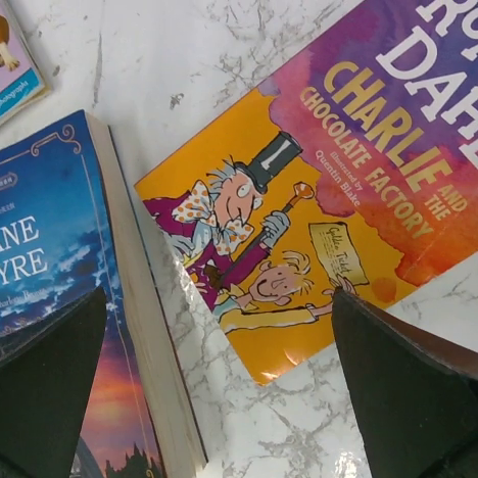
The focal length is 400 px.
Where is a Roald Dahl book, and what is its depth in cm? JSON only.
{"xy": [357, 172], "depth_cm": 19.0}
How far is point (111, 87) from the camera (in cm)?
24.3
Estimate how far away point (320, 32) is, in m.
0.21
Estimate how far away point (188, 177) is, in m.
0.22
